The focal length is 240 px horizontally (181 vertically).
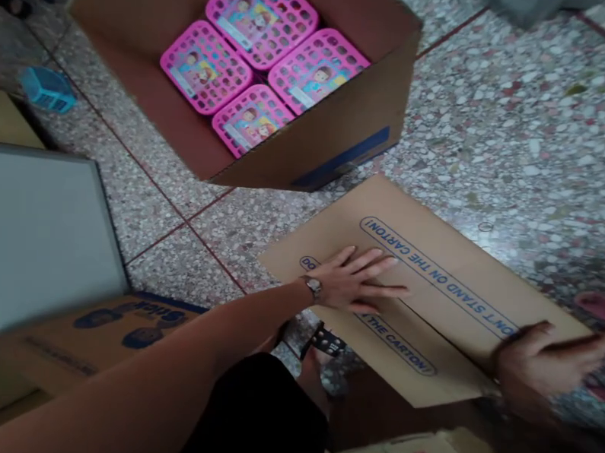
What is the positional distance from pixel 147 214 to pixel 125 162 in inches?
11.53

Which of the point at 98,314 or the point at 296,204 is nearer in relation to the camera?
the point at 296,204

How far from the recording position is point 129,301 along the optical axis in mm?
982

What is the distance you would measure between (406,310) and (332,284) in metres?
0.122

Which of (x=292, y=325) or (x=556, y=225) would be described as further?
(x=292, y=325)

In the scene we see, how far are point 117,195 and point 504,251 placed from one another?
53.87 inches

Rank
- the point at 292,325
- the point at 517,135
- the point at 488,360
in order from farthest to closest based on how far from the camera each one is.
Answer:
1. the point at 292,325
2. the point at 517,135
3. the point at 488,360

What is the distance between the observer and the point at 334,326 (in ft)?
1.429

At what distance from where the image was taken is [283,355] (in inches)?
34.49

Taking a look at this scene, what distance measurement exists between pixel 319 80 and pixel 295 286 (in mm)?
421

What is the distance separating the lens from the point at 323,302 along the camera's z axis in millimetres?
401

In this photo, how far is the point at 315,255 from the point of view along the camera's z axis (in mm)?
420

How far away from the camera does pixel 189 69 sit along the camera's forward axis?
43.0 cm

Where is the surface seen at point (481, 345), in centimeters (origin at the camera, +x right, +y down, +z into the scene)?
(25.5, 22.5, 35.4)

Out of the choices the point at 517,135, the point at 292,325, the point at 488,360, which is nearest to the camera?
the point at 488,360

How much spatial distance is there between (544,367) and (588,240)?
0.445 m

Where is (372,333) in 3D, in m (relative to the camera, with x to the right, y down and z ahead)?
(0.117, 0.235, 0.409)

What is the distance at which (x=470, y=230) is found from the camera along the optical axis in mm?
599

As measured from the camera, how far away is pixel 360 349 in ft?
1.396

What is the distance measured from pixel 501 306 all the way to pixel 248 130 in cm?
53.7

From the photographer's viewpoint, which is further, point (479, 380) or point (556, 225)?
point (556, 225)

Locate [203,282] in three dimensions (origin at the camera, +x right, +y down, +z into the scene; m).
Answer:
(-0.385, 0.289, 0.950)

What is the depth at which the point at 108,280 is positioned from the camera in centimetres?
100.8
